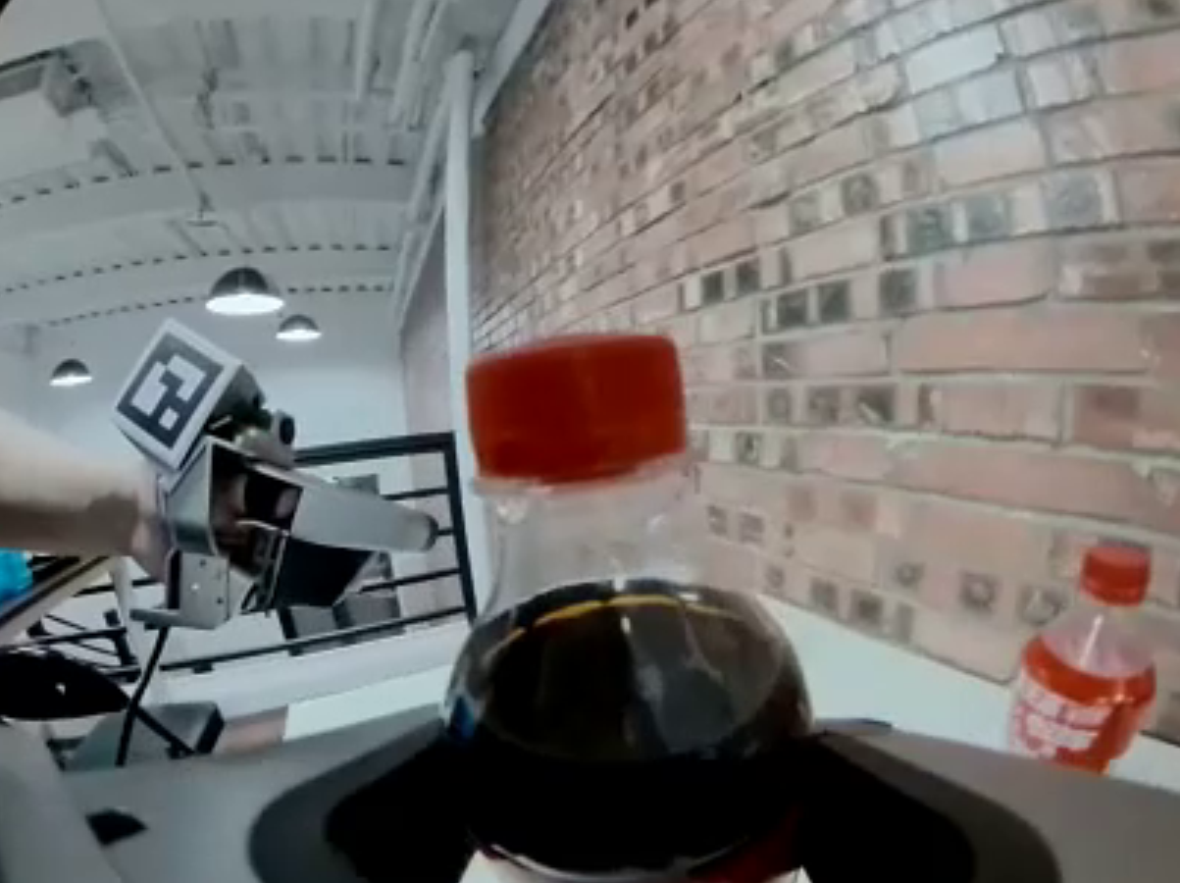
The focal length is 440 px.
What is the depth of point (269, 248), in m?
3.327
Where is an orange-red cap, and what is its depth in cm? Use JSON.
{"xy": [563, 407], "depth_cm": 7.1}
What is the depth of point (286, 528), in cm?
19.4
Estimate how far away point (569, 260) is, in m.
1.005
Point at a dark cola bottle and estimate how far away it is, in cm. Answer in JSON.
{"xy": [628, 707], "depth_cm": 7.5}
